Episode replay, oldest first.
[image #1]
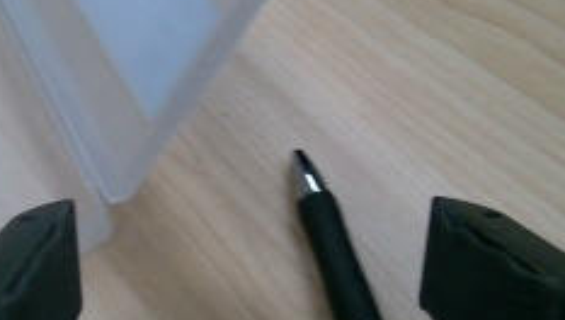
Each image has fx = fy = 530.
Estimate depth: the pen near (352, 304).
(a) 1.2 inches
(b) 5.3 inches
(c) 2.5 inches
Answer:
b
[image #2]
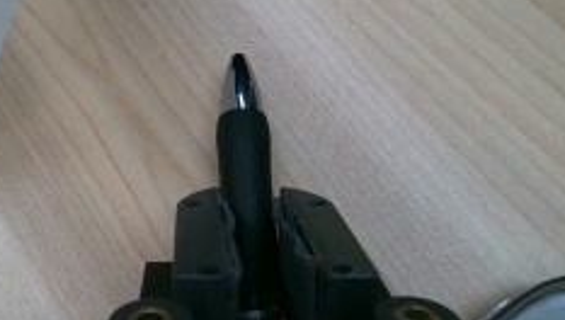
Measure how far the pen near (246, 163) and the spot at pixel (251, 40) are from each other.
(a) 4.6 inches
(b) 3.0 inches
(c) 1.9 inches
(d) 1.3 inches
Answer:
c
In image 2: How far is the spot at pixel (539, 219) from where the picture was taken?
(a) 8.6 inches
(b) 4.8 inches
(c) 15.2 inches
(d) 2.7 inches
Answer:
b
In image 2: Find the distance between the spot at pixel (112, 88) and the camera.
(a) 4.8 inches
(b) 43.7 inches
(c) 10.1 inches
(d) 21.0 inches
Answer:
a
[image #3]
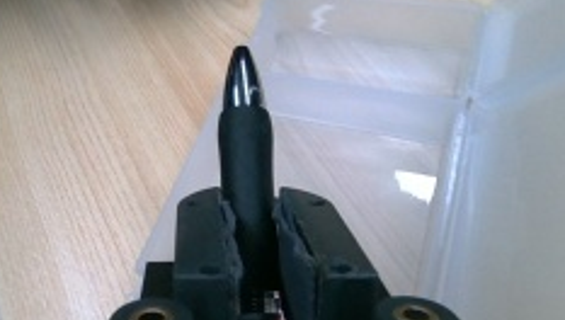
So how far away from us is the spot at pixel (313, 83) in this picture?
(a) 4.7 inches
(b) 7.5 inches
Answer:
b
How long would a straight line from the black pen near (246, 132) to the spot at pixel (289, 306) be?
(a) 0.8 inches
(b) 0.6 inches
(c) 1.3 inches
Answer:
c
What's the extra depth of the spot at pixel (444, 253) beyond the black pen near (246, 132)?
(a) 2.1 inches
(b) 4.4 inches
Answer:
a
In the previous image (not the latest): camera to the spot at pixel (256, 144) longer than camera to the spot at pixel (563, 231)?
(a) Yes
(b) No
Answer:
b
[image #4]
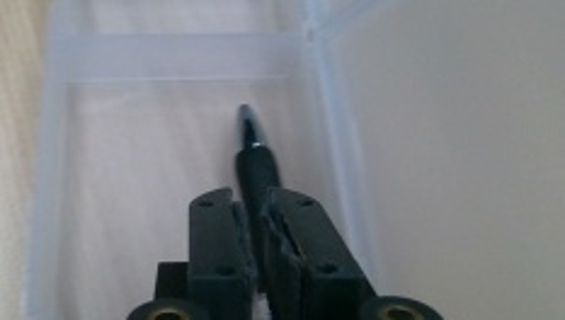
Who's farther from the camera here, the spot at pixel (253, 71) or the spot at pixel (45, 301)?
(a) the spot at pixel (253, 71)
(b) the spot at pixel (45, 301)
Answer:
a
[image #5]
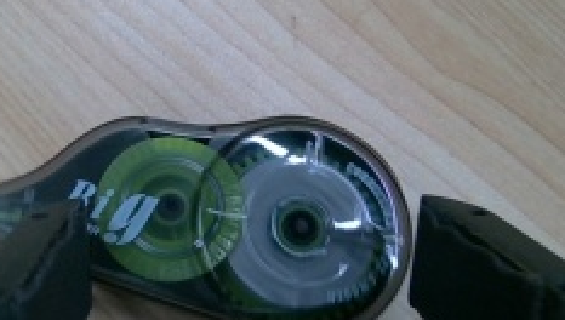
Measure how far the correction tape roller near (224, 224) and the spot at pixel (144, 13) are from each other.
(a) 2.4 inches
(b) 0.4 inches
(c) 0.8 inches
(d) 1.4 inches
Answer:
a
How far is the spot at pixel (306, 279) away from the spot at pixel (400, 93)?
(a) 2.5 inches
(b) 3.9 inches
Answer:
a
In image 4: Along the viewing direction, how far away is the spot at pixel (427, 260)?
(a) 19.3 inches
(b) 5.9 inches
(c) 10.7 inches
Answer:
b
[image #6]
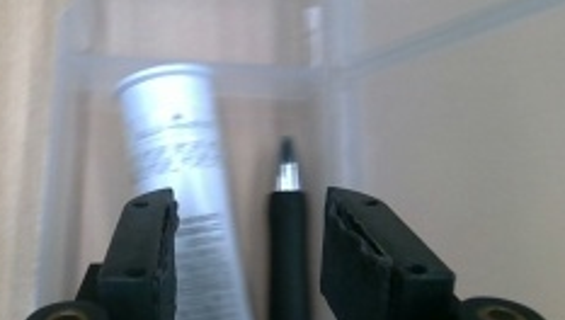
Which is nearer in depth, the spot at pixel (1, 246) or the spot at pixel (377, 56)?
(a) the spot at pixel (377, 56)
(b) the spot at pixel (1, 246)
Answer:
b
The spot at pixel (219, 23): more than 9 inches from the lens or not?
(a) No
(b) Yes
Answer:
a
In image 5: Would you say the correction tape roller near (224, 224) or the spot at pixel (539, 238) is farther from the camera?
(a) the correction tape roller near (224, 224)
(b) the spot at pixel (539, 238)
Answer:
b
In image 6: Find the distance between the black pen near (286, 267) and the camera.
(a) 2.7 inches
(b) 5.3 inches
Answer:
b
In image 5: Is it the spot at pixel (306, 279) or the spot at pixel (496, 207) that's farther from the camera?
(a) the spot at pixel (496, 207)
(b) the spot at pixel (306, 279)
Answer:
a
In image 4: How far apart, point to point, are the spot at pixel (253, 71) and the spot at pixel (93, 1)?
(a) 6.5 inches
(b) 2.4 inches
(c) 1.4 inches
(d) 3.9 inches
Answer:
b
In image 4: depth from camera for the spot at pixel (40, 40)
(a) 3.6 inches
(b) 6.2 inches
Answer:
b
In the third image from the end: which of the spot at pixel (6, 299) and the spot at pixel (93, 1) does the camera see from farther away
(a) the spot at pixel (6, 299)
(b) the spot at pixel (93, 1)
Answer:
b
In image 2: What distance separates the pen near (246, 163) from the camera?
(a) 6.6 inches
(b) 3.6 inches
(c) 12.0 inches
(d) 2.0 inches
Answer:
b
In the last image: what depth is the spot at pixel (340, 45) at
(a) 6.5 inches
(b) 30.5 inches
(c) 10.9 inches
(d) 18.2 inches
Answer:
a
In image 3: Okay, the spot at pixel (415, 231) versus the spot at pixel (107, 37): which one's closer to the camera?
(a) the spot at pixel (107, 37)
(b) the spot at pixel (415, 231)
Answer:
b
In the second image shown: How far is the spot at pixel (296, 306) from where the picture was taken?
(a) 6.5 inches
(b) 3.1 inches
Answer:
b
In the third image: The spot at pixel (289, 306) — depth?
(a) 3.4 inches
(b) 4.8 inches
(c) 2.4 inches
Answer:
a
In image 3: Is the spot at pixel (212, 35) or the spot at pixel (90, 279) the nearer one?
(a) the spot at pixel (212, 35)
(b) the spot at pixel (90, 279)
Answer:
b
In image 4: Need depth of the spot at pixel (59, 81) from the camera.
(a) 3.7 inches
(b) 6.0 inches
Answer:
b
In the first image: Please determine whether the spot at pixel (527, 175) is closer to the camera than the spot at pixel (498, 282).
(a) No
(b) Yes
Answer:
a
